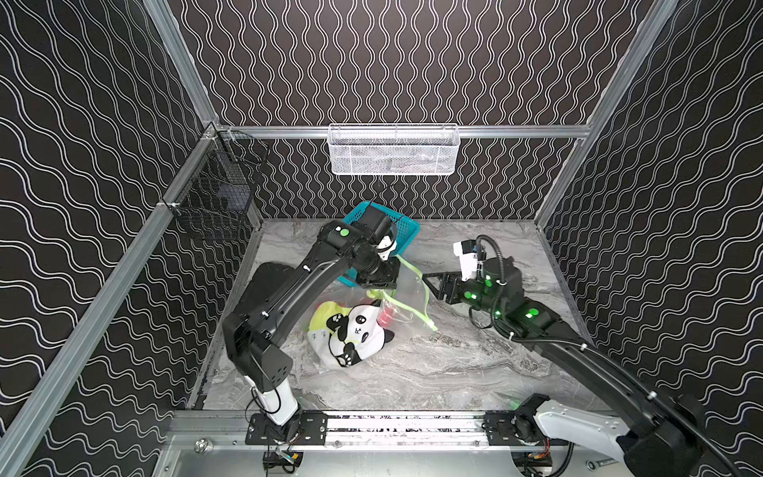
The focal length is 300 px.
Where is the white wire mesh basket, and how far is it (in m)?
(365, 149), 1.042 m
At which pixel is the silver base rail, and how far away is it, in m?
(359, 444), 0.748 m
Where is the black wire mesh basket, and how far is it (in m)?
(214, 193), 0.966 m
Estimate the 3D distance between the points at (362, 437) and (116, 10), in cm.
109.6
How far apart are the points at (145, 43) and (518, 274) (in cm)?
97.2
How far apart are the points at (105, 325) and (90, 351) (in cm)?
4.6
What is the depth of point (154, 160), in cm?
71.5
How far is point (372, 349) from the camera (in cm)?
77.2
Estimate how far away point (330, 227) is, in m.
0.54
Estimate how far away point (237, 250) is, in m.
1.13
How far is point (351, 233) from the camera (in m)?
0.53
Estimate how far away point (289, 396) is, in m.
0.61
